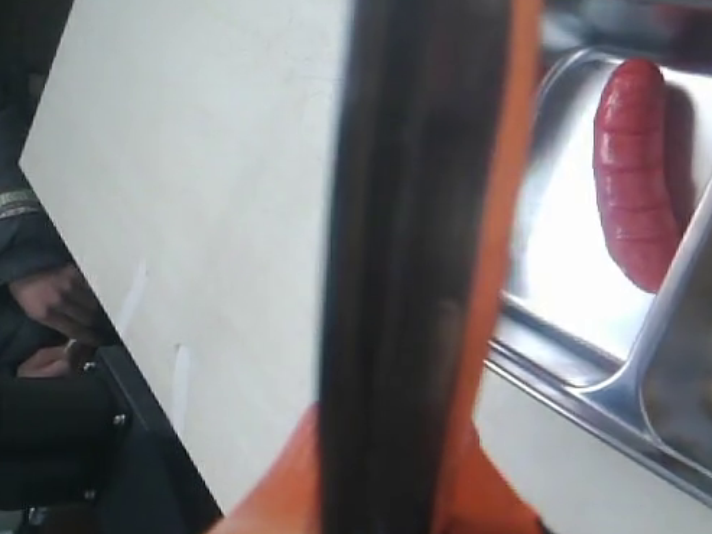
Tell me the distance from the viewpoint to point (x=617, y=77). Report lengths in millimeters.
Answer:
283
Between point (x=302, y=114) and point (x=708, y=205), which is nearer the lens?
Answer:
point (x=708, y=205)
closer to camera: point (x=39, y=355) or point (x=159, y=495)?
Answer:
point (x=159, y=495)
